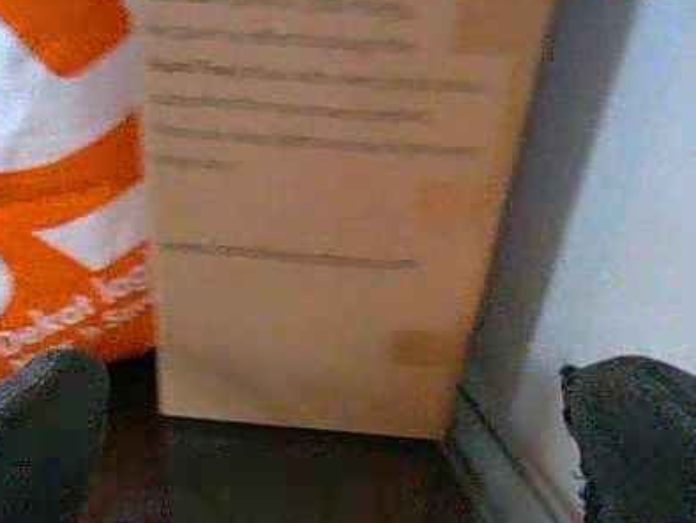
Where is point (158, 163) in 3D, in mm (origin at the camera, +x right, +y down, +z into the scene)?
(-95, -48, 351)

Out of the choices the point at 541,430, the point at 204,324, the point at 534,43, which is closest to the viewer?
the point at 534,43

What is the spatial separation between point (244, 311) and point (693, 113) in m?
0.24

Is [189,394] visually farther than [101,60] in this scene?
Yes

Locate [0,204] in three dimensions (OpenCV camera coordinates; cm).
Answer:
(-17.4, -2.9, 34.5)

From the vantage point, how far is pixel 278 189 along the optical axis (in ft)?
1.19

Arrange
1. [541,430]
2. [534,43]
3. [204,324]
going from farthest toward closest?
[541,430]
[204,324]
[534,43]

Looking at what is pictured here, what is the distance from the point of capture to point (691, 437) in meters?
0.08

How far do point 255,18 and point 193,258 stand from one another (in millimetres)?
128

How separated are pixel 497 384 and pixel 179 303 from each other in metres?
0.24

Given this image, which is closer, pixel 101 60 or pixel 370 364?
pixel 101 60

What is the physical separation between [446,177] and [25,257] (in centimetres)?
22.2

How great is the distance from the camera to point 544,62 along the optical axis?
17.11 inches

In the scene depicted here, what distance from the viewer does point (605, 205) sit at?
0.41m

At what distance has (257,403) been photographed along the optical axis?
0.43 meters

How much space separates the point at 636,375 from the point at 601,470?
14mm

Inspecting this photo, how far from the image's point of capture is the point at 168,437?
1.395ft

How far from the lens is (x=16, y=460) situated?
70mm

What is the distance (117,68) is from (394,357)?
0.718 feet

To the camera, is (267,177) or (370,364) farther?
(370,364)

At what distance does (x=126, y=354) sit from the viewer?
437mm

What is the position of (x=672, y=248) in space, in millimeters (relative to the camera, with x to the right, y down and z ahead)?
(158, -6, 367)

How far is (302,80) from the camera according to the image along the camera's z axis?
0.34m
